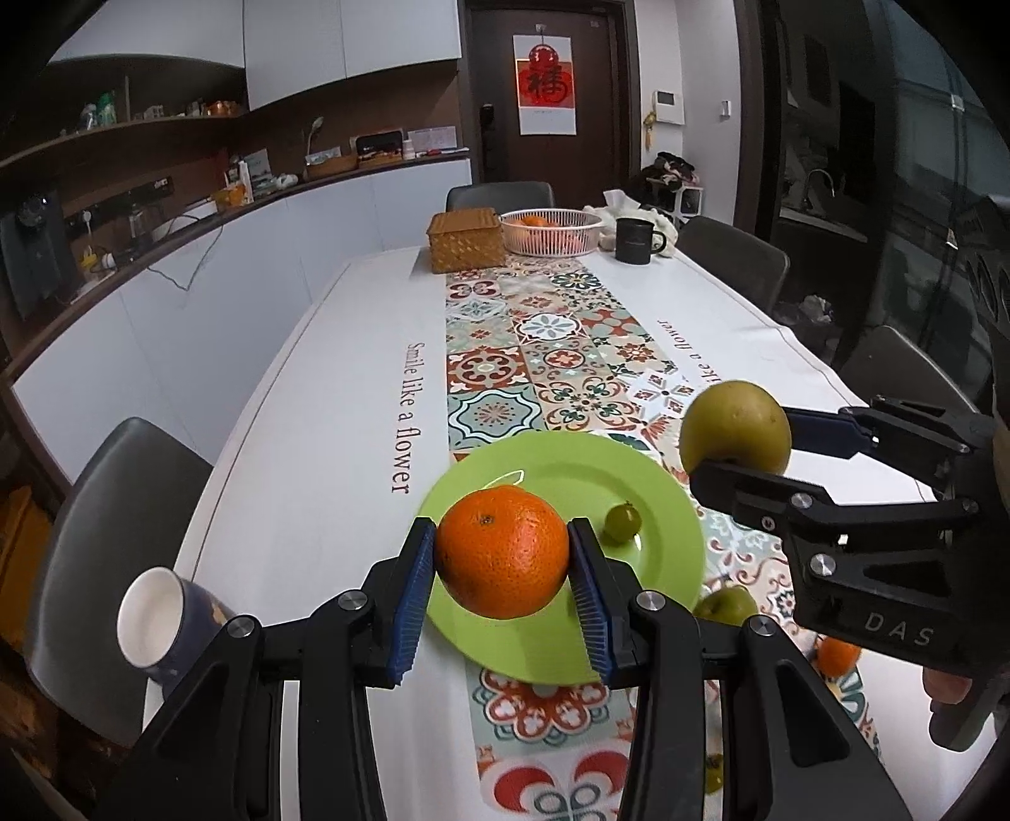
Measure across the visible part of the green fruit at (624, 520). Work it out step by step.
Real size ≈ 2.8 cm
Edges: (609, 536), (636, 509)
Apparent size = √((636 - 609)² + (536 - 509)²) = 38 px
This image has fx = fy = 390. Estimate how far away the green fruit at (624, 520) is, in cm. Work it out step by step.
Depth = focal length · real size / apparent size = 390 · 2.8 / 38 = 28.7 cm
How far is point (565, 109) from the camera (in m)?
1.639
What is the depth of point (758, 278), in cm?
62.7
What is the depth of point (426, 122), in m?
1.490
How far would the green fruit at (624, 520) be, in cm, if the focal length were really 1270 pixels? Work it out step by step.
Depth = focal length · real size / apparent size = 1270 · 2.8 / 38 = 93.6 cm
